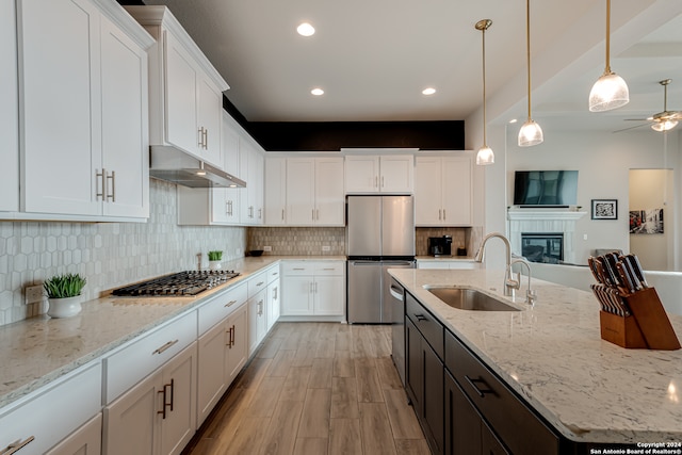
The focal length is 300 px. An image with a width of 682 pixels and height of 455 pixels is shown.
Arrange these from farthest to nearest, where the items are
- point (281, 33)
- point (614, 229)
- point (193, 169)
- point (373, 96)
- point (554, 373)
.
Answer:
1. point (614, 229)
2. point (373, 96)
3. point (281, 33)
4. point (193, 169)
5. point (554, 373)

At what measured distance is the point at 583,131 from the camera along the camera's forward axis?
5.62 meters

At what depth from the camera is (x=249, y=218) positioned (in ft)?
12.5

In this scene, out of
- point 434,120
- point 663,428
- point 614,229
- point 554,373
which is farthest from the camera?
point 614,229

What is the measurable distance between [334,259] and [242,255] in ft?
4.48

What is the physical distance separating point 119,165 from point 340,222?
3.12 meters

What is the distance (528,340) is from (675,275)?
3482mm

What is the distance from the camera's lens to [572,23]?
2350 mm

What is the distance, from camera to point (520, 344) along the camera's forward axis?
102cm

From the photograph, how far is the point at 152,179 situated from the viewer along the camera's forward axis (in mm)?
2328

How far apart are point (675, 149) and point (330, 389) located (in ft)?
24.5

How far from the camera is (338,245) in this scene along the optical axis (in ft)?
15.6

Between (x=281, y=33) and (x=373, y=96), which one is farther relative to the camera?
(x=373, y=96)

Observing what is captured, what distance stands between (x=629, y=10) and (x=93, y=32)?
3000 millimetres

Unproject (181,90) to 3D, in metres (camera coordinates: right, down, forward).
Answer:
(-1.03, -0.89, 1.92)

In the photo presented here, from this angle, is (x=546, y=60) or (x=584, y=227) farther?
(x=584, y=227)

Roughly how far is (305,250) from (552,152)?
499 cm

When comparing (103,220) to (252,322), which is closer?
(103,220)

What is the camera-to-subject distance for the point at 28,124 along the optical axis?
106 cm

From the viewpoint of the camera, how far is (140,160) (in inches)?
65.7

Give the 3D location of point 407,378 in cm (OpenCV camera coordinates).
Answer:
(50, 113, 222)

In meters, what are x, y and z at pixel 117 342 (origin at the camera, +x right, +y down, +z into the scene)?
(-0.84, 0.43, 1.12)

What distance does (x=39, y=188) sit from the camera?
1.10m
